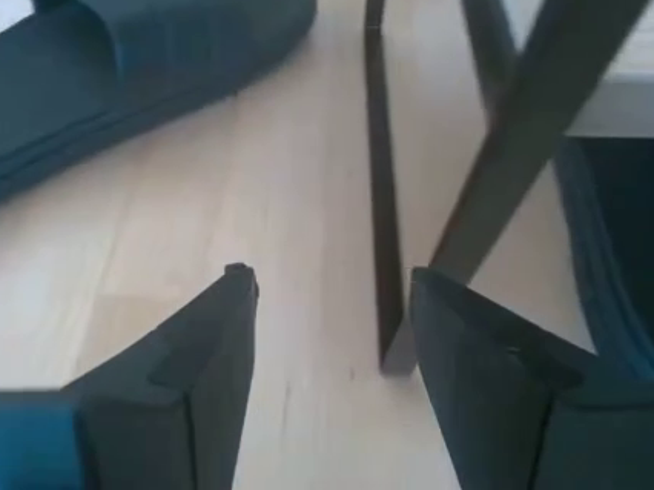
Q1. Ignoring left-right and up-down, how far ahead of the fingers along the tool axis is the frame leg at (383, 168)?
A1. Depth-wise, along the approach, the frame leg at (383, 168) lies in front of the fingers by 0.138m.

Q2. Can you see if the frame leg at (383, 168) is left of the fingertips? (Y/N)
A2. N.

